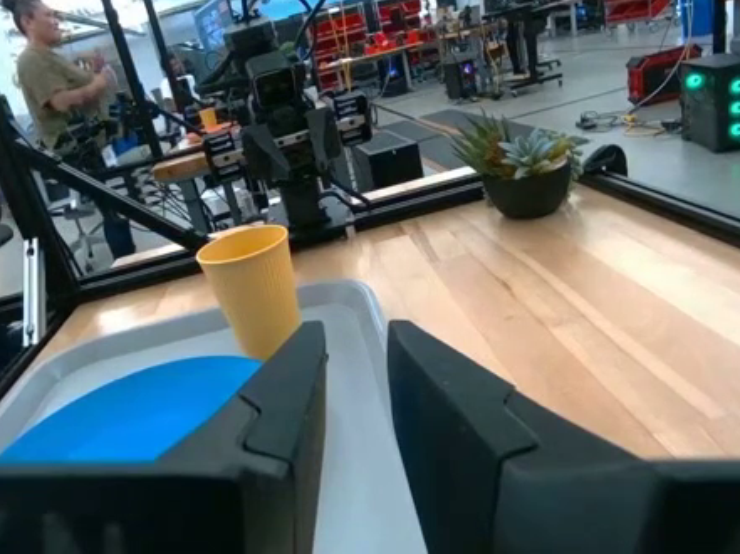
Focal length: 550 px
* **measured fingertip distance to the tray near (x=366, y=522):** 25.6cm
